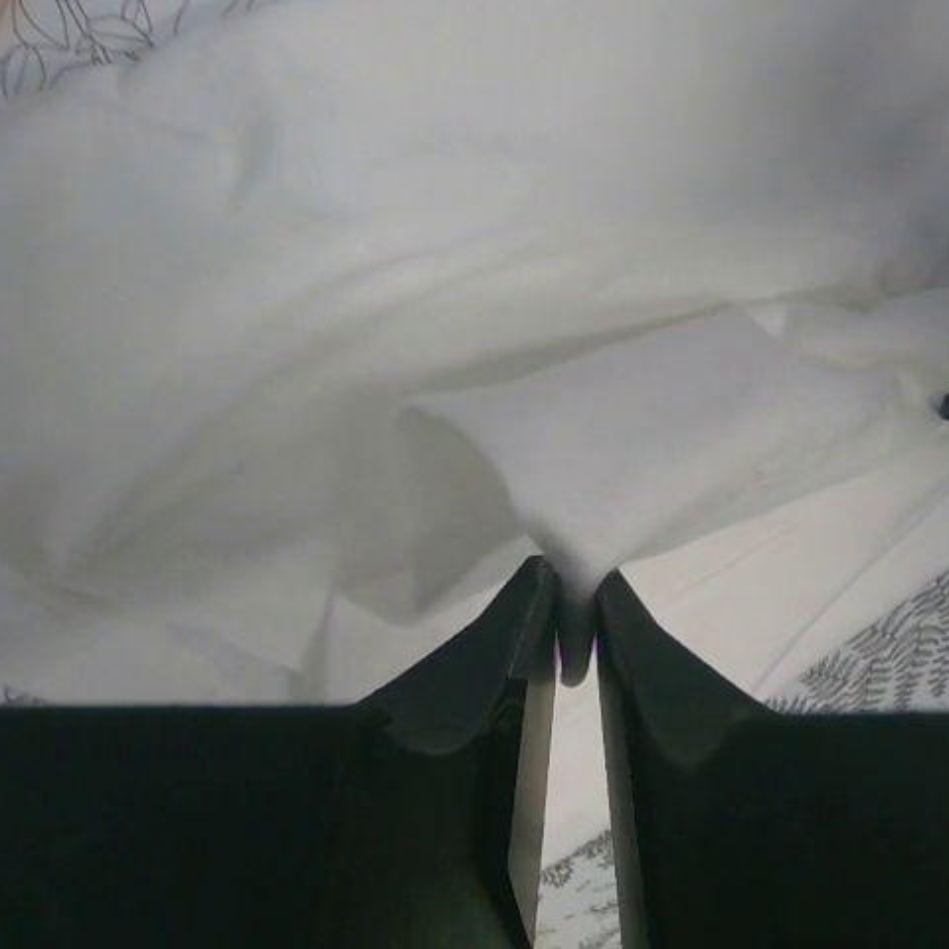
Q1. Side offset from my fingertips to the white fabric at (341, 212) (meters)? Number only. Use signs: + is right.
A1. -0.048

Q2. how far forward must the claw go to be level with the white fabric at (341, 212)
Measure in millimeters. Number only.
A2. 63

